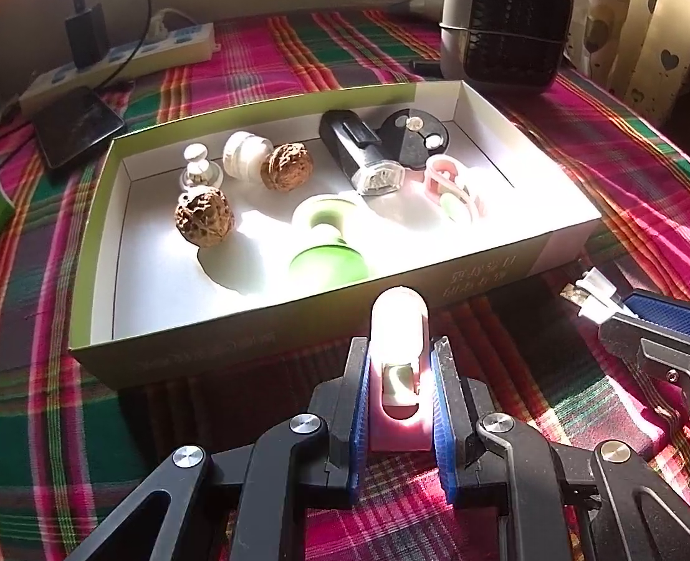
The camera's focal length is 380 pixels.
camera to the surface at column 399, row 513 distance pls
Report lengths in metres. Roughly 0.119 metres
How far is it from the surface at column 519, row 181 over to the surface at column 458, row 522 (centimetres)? Roughly 19.1 centimetres
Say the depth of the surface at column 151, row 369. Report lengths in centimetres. Roughly 13.8 centimetres
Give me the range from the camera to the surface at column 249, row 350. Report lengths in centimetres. Roughly 14.6 centimetres
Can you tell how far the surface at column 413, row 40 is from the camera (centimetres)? Roughly 38.8 centimetres
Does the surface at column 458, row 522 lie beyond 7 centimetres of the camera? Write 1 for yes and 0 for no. 1
